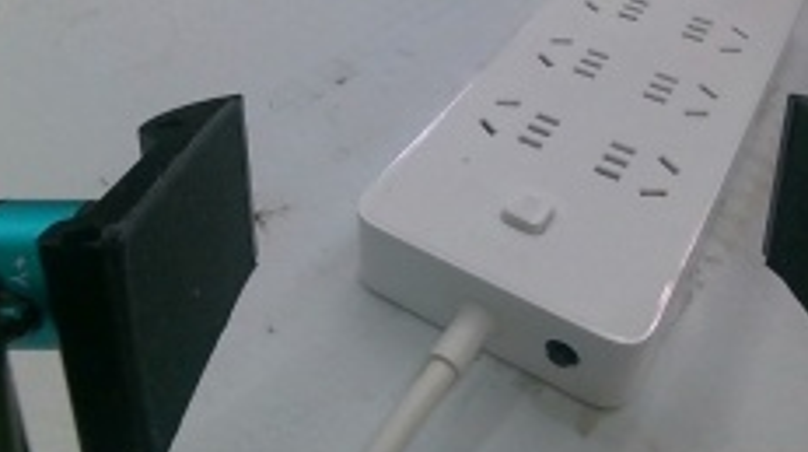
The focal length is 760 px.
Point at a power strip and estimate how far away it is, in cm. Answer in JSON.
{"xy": [540, 208], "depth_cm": 20.9}
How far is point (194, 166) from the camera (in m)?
0.086
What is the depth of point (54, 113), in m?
0.284
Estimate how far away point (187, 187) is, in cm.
8.5
